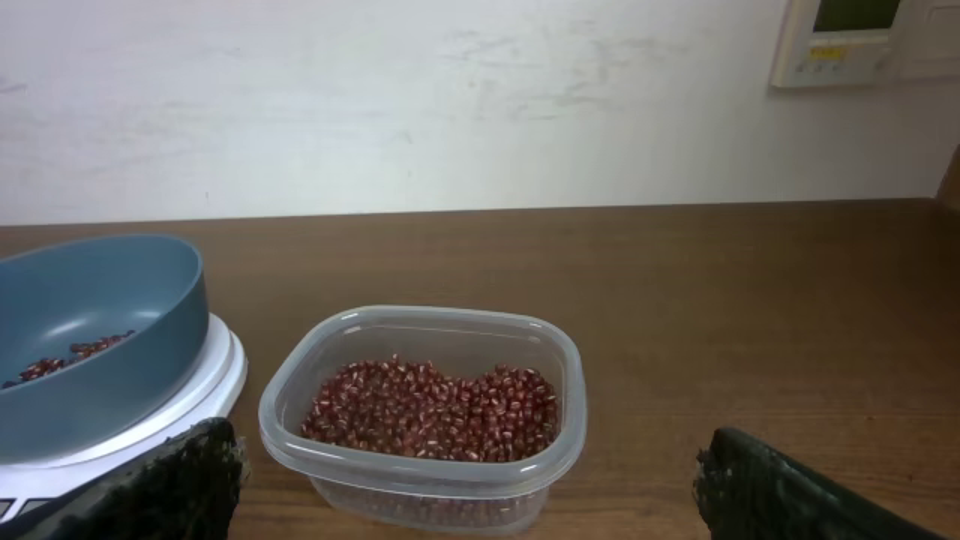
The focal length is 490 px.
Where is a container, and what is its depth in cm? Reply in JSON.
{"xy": [425, 494], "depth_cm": 20.1}
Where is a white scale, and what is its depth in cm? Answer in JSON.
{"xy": [38, 480], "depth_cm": 26.5}
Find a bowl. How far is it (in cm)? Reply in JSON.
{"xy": [87, 290], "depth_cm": 34.9}
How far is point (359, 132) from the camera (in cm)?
58.1
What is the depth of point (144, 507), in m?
0.069
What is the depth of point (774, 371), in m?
0.351
